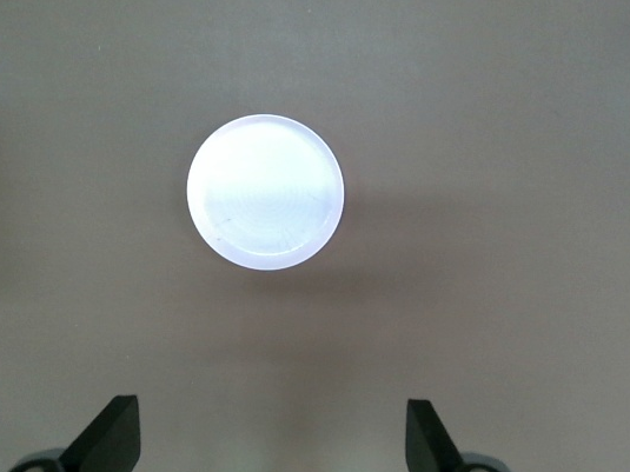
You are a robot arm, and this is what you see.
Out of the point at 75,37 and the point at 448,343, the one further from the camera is the point at 448,343.
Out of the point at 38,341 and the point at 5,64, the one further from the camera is the point at 38,341.
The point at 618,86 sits 52.9 centimeters from the camera.
